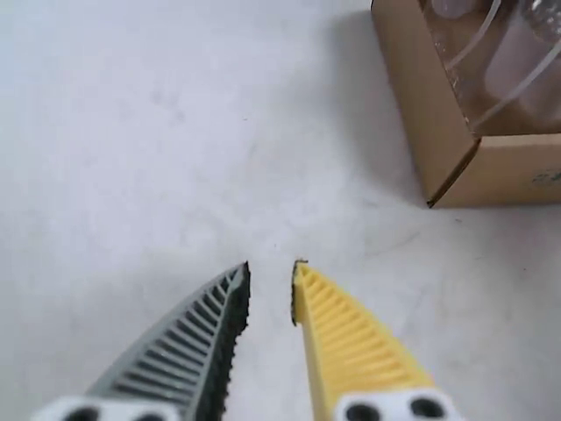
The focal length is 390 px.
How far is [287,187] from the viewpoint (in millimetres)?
209

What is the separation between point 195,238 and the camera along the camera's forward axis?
193 mm

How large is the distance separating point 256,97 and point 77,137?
0.104 m

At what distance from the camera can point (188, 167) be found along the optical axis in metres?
0.212

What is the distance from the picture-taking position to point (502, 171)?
0.175 m

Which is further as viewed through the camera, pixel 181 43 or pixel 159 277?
pixel 181 43

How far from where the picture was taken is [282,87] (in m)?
0.245

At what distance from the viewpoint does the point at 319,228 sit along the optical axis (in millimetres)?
197

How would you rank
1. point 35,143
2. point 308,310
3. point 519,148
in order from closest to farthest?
point 308,310
point 519,148
point 35,143

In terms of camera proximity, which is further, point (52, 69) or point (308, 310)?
point (52, 69)

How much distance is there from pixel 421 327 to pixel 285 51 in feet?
0.622

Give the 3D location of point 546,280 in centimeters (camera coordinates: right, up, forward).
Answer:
(12.3, -3.1, 18.4)

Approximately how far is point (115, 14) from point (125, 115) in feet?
0.328

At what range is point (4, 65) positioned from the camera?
0.247 metres

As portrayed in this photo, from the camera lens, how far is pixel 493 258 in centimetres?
19.0

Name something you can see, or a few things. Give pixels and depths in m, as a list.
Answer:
- counter (132, 131): 0.222 m

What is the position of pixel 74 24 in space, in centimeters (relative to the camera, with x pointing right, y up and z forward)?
(-14.0, 12.8, 26.9)

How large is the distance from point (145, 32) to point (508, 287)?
0.867 ft
